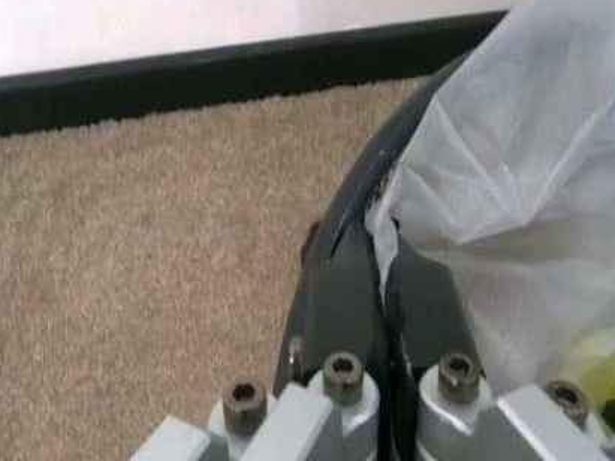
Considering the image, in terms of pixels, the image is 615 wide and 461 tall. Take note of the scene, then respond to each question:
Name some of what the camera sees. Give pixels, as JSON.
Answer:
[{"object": "trash bin", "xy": [338, 207]}]

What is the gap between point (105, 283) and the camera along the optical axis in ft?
1.34

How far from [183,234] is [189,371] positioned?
9.3 centimetres

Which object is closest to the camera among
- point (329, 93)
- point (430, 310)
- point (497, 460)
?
point (497, 460)

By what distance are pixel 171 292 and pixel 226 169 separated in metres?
0.10

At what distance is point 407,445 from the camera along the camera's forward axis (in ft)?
0.31

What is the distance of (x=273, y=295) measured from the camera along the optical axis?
406 millimetres

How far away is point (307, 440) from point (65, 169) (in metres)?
0.43

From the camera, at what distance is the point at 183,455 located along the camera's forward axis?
74mm

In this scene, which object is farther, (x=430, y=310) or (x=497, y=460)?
(x=430, y=310)

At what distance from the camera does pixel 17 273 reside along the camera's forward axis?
411 millimetres

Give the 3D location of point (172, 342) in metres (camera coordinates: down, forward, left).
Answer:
(0.067, 0.390, 0.106)

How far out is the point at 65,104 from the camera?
1.426 ft

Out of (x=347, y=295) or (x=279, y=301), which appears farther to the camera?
(x=279, y=301)

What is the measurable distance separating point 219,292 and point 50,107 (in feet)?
0.64

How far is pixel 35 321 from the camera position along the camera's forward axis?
0.40m

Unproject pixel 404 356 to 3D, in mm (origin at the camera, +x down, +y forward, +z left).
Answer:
(19, 96, -20)

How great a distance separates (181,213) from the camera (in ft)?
1.42
